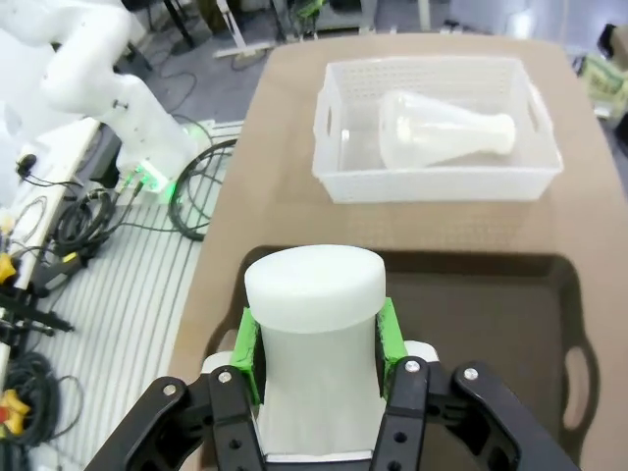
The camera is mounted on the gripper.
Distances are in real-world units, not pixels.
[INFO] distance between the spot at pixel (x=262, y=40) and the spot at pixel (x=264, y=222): 227.8cm
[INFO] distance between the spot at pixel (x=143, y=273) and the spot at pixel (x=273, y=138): 38.8cm
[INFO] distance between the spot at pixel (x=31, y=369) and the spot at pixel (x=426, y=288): 90.5cm
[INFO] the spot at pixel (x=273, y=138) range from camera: 53.5cm
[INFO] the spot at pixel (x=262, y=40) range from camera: 222.8cm
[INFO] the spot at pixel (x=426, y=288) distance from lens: 37.2cm
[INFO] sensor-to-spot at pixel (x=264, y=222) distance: 46.7cm
